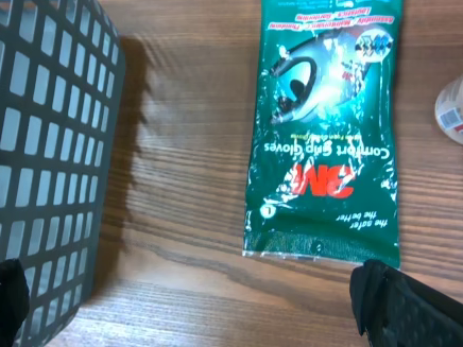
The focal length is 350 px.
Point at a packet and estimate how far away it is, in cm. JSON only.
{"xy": [322, 212], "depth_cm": 32.9}
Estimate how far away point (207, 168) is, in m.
0.377
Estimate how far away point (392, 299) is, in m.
0.080
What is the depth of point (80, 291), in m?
0.350
